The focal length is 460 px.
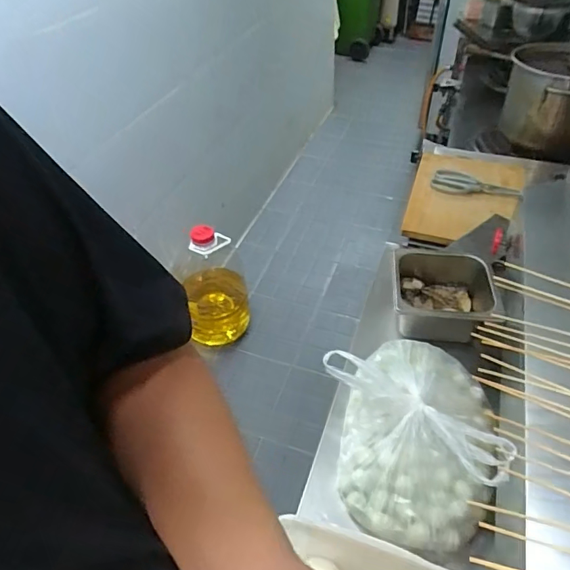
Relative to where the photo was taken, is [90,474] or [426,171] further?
[426,171]

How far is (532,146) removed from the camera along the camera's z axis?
4.093 ft

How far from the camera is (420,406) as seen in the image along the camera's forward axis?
599mm

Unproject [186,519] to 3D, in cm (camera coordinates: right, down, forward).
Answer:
(-5.6, 13.4, 26.8)

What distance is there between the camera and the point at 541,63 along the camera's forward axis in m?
1.127

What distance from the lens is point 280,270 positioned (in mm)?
2033

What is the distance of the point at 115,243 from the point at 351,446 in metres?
0.437

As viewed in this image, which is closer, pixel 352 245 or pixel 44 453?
pixel 44 453

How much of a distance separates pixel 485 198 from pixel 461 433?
2.075 ft

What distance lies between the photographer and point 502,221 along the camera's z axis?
937 millimetres

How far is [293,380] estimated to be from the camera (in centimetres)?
163.2

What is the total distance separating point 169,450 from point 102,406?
0.216ft

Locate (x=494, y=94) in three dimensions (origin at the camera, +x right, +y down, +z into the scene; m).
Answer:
(0.750, -0.683, 1.584)

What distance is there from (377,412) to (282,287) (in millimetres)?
1348

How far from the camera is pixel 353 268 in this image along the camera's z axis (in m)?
1.993

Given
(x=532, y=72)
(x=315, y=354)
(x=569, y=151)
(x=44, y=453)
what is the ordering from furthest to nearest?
1. (x=315, y=354)
2. (x=569, y=151)
3. (x=532, y=72)
4. (x=44, y=453)

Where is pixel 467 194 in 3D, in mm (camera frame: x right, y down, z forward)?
(417, -206, 1018)

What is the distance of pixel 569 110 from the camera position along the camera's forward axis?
1105 mm

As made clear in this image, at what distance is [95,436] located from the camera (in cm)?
31.9

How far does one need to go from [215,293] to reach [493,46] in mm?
1567

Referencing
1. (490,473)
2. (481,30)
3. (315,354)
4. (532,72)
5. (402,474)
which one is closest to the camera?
(490,473)

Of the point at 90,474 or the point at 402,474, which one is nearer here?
the point at 90,474

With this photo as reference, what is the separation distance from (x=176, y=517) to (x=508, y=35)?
209.6 centimetres
